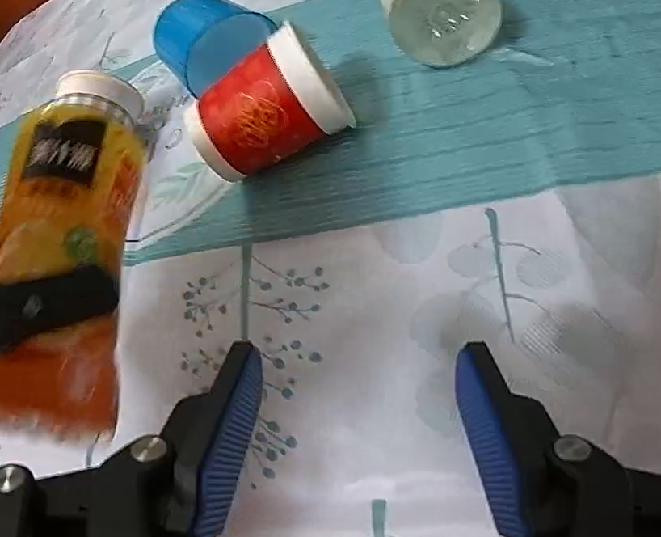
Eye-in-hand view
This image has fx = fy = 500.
> Compute the depth of the spot at pixel <599, 208> in camera coordinates. Roughly is fine.
About 20 cm
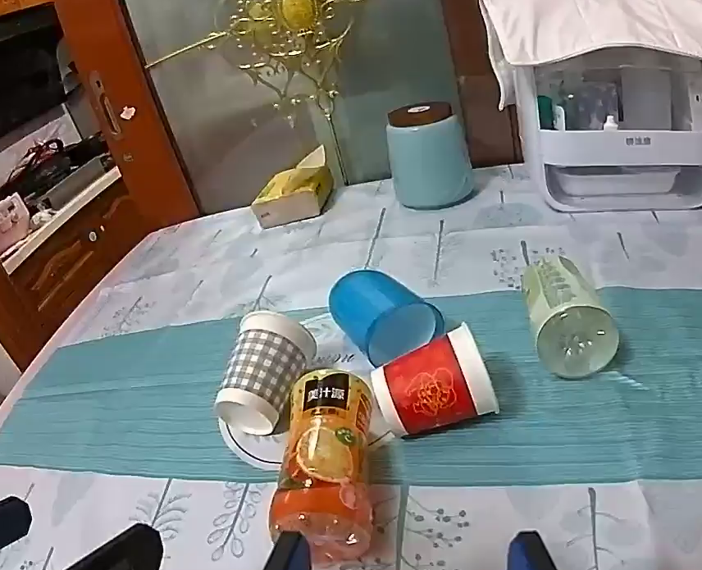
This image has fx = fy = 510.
> Compute the depth of the spot at pixel <320, 166> in camera coordinates. Roughly is fine.
About 80 cm
